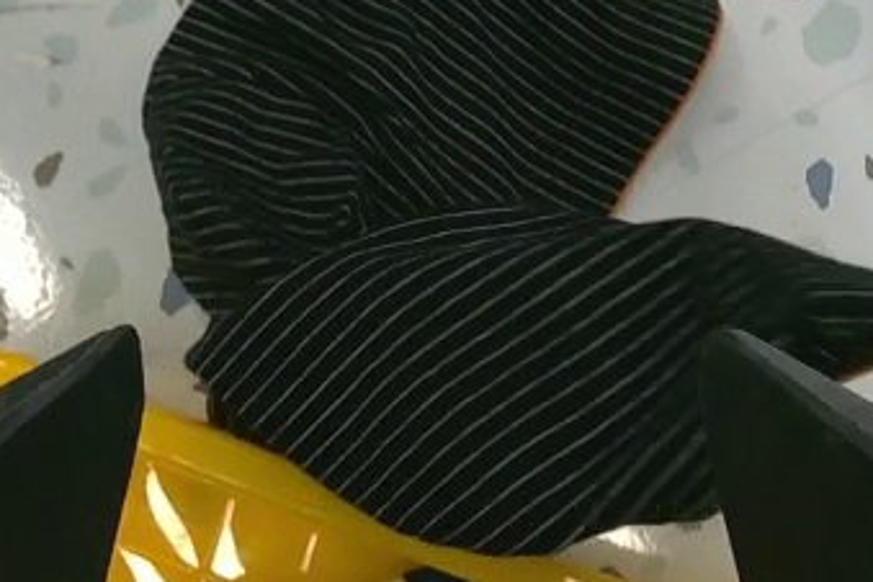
1. Which way should I jog the tool to line it up with the yellow tray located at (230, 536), left or right?
left
2. Are the gripper and the black pinstriped garment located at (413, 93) aligned to within 3 centimetres? Reply YES or NO.
NO.
3. How far is the black pinstriped garment from where the picture was taken in cm? Digits only.
29.7
